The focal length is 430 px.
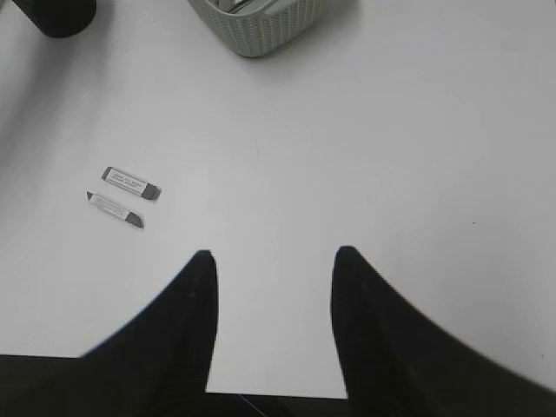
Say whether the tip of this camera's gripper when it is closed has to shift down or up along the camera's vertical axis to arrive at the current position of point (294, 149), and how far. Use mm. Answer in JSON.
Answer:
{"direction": "up", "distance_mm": 70}

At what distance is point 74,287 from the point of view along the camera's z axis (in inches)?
16.83

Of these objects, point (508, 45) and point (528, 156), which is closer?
point (528, 156)

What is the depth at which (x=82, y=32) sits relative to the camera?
1.685 ft

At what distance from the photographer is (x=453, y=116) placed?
44.7 cm

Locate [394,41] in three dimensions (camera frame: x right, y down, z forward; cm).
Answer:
(12.8, -16.8, 47.7)

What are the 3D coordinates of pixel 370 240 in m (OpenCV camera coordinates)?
(0.089, 0.047, 0.417)

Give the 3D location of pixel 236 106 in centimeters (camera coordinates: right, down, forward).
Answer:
(-4.7, -9.5, 47.0)

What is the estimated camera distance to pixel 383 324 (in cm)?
8.1

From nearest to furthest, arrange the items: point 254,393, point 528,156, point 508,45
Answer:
point 254,393, point 528,156, point 508,45

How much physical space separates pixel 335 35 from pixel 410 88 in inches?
4.13

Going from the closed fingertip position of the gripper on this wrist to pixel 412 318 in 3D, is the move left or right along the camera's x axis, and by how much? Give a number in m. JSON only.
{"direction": "right", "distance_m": 0.027}

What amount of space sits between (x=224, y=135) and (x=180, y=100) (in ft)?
0.222

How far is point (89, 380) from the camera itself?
0.064 metres

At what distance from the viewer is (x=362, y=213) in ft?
1.395

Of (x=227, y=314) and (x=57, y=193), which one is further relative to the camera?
(x=57, y=193)

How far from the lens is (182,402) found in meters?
0.083

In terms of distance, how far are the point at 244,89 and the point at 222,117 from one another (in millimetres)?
41

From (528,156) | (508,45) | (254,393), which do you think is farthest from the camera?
(508,45)

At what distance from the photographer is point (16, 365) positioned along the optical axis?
0.413 m

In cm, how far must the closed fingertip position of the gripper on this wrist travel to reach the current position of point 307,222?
30.7

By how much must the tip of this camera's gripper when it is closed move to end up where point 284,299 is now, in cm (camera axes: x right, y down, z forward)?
(0.6, 7.7, 28.6)

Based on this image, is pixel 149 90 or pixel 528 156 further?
pixel 149 90

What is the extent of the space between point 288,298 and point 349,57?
269 millimetres

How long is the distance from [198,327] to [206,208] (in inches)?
13.68

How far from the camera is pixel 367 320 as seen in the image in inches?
3.36

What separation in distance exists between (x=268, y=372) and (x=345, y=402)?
7.3 cm
